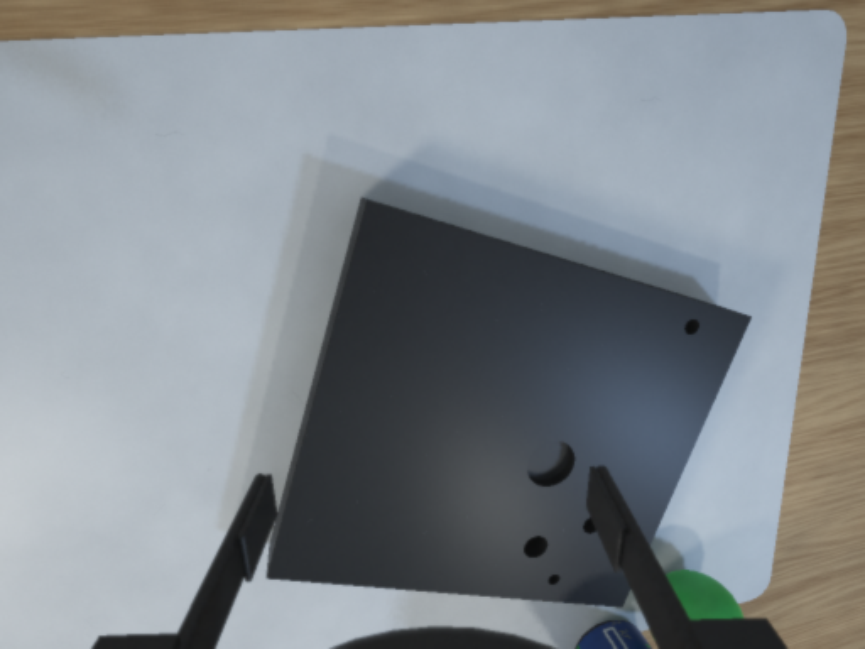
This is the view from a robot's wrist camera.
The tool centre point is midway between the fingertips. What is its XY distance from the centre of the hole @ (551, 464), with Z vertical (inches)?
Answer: about 4 inches
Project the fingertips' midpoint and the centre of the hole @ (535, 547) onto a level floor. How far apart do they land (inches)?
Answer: about 6 inches
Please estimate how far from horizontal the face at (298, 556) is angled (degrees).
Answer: about 0°
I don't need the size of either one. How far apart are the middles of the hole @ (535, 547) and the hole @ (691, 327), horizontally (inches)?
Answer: about 6 inches
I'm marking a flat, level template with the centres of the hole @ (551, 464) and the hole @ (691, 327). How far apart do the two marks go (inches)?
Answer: about 4 inches
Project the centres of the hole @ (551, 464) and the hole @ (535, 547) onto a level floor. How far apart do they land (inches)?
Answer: about 2 inches
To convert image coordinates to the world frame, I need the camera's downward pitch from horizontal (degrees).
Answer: about 69°
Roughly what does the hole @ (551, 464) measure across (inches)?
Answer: about 1 inch
